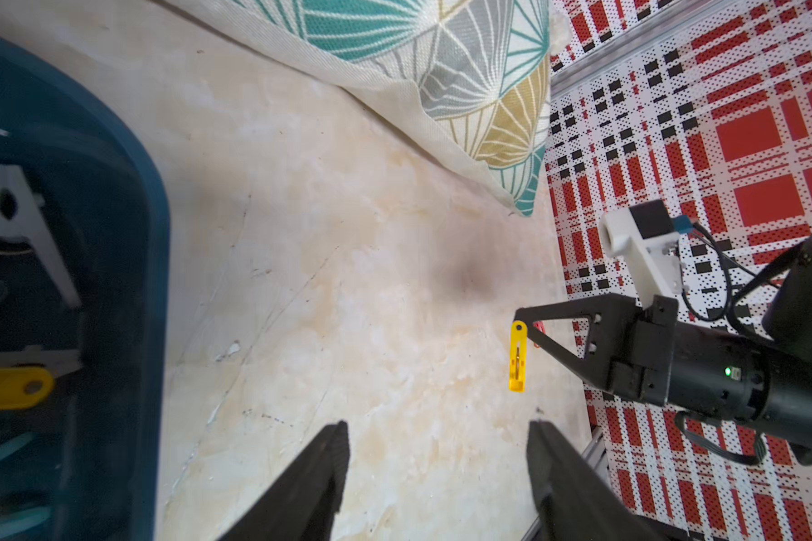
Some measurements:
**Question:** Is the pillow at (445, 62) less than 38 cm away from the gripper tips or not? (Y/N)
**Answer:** Y.

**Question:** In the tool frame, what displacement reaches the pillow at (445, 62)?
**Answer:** 0.6 cm right, 10.8 cm up, 15.7 cm forward.

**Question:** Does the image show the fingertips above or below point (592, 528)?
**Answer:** Above.

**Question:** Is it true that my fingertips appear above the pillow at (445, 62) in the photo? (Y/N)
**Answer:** N.

